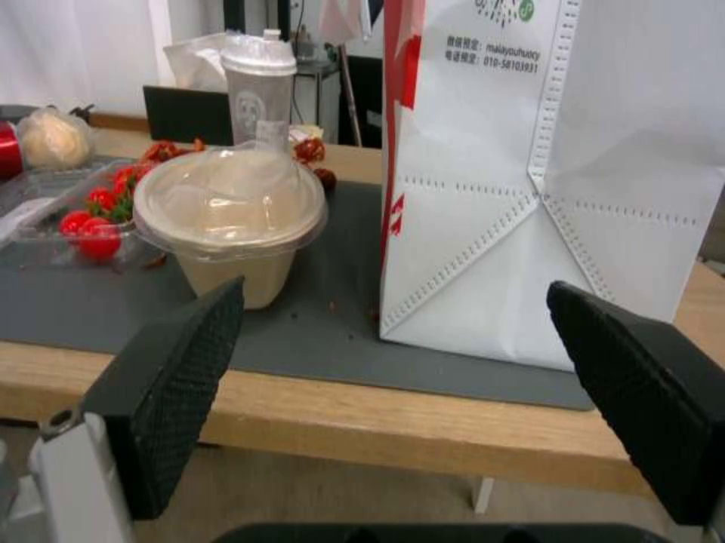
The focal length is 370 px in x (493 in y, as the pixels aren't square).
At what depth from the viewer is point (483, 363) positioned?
10.98 inches

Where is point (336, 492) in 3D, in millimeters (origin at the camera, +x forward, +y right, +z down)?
(1064, -86, 494)

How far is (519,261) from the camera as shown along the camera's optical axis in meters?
0.256

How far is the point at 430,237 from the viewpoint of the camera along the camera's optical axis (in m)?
0.256

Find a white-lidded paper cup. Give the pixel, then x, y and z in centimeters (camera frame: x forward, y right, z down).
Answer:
[258,87], at (42.2, -12.4, -15.8)

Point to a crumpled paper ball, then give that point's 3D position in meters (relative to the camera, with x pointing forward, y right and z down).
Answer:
[50, 138], at (0.531, -0.465, -0.144)

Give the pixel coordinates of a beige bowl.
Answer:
[230,219]

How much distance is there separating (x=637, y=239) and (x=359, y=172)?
0.507 meters

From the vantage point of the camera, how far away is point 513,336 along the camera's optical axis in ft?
0.894

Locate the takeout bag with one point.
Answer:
(544,173)

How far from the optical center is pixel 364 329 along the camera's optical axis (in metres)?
0.299

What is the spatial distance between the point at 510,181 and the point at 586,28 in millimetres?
76

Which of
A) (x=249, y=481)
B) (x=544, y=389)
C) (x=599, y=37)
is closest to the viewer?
(x=599, y=37)

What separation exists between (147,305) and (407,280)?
0.234 metres

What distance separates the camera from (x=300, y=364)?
263 mm

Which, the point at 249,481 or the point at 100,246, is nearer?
the point at 100,246

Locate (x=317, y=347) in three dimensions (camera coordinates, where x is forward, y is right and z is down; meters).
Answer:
(0.278, -0.037, 0.045)

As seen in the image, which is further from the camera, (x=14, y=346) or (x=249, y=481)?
(x=249, y=481)

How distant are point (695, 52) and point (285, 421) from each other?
287 millimetres

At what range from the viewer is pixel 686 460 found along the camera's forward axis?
0.071 meters

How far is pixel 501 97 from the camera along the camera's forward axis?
227 millimetres
